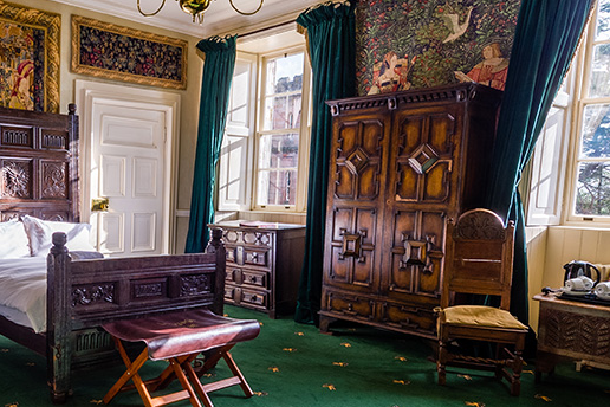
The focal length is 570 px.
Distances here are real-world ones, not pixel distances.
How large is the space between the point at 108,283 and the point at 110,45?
3793 mm

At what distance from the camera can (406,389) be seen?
4257mm

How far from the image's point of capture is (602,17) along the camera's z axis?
18.2ft

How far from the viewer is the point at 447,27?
5.66 metres

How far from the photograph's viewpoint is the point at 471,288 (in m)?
4.79

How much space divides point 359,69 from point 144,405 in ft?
13.5

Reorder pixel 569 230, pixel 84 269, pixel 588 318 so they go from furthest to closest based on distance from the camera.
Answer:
pixel 569 230, pixel 588 318, pixel 84 269

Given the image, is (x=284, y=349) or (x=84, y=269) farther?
(x=284, y=349)

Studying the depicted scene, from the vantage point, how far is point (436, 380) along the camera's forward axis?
14.8 feet

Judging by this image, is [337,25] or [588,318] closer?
[588,318]

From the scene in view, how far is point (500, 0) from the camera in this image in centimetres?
540

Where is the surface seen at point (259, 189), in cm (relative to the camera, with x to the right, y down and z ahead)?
(-65, -16, 742)

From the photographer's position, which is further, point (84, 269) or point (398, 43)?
point (398, 43)

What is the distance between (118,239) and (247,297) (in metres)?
1.75

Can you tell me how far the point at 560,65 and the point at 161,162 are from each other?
4225mm

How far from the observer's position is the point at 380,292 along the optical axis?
538 centimetres

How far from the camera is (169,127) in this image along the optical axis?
716 centimetres

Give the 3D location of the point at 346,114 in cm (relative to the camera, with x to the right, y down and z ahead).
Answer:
(31, -82, 572)

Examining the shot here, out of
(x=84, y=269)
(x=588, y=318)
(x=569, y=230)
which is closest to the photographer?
(x=84, y=269)

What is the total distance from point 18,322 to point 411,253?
129 inches

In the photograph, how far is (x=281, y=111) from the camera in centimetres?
730

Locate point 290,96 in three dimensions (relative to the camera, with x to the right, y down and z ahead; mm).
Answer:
(-267, -1274, 7205)

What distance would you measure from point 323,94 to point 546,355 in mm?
3117
